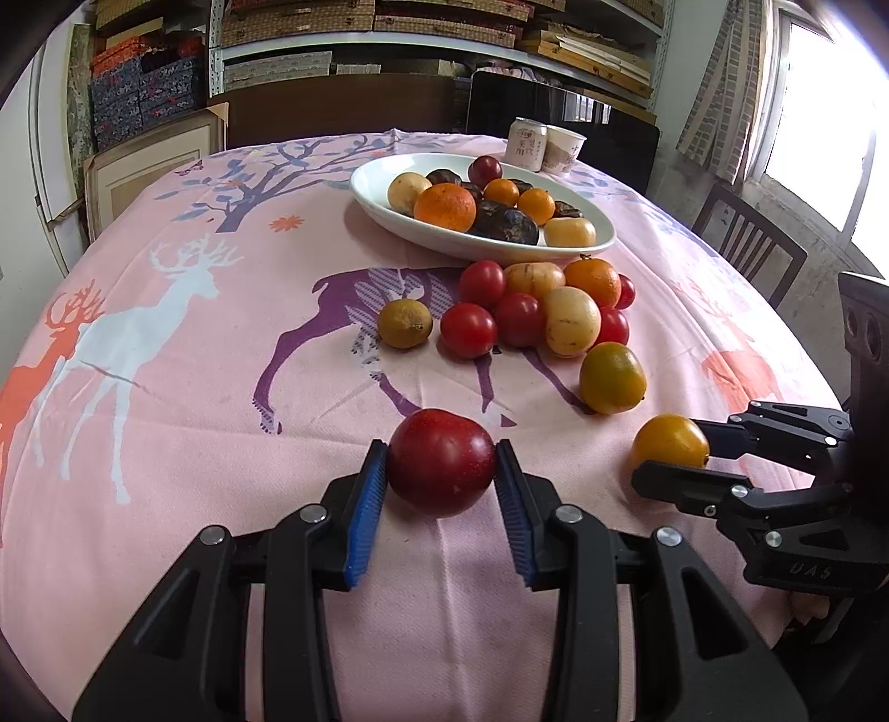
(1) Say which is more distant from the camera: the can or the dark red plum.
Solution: the can
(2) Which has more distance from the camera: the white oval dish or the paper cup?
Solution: the paper cup
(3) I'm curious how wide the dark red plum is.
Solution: 1.4 in
